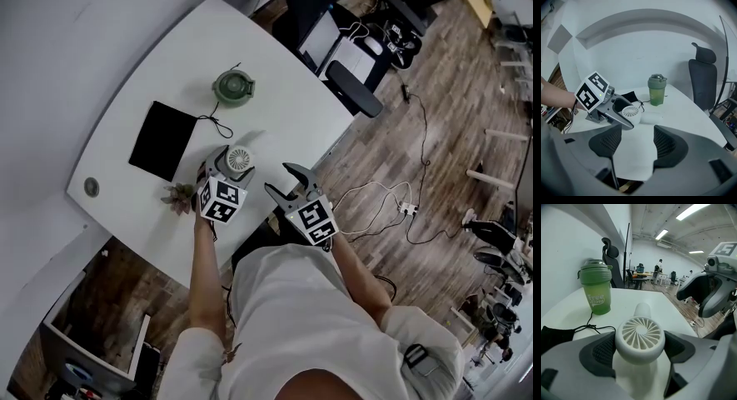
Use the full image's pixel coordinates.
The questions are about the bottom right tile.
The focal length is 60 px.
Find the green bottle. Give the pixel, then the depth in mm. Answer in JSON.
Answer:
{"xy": [596, 291], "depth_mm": 132}

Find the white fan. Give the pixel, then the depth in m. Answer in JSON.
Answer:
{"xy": [640, 334], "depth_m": 0.086}

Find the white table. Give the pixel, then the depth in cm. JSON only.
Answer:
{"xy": [672, 310], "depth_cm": 23.5}

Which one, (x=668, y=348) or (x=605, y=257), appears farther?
(x=605, y=257)

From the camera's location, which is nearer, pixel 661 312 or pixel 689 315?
pixel 661 312

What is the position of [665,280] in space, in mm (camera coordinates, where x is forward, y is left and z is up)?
(4225, -1965, 1643)

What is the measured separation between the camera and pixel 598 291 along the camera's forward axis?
0.14 m

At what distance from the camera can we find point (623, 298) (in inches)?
10.89

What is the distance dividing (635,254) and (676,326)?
4.76 m

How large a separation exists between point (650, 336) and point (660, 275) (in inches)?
185.65

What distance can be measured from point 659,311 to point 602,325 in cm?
19.7

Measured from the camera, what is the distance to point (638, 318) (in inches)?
4.30

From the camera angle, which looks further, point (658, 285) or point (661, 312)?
point (658, 285)

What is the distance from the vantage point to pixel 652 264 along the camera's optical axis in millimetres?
3949

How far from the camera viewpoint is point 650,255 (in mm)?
3660

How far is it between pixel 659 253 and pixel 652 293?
5005 mm

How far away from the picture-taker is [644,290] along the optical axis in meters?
2.63

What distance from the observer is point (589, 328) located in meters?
0.12

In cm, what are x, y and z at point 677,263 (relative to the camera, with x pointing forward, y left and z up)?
(399.3, -316.5, 322.1)

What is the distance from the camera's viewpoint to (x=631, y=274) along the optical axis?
8.176 feet
